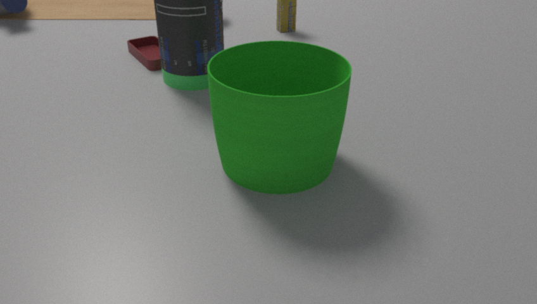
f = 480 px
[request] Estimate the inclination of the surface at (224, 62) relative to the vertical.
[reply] about 1 degree
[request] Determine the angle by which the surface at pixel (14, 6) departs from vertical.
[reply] about 0 degrees
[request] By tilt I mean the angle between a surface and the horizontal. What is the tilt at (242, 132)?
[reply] about 87 degrees
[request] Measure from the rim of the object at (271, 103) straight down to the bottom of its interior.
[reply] about 7.2 centimeters
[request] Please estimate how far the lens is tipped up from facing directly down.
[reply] about 57 degrees
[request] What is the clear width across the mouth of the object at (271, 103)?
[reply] about 9.5 centimeters
